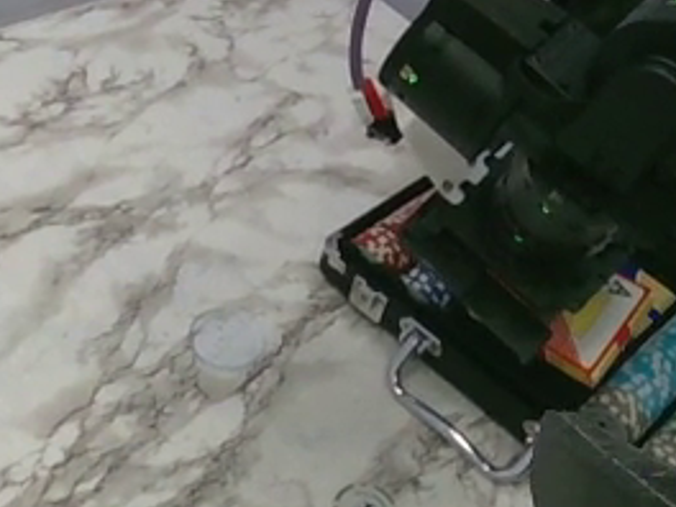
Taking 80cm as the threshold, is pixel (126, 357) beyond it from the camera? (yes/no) No
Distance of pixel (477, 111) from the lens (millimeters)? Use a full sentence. In this image, the depth of pixel (477, 111) is roughly 446mm.
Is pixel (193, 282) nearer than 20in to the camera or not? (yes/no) No
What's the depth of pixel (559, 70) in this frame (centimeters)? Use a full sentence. Pixel (559, 70) sits 42.9cm from the camera.
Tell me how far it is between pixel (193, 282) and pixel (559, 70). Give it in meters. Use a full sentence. Pixel (559, 70) lies at a distance from pixel (193, 282) of about 0.337m.
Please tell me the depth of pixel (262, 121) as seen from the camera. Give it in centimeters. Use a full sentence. Relative to the camera, pixel (262, 121) sits at a depth of 82.5cm.
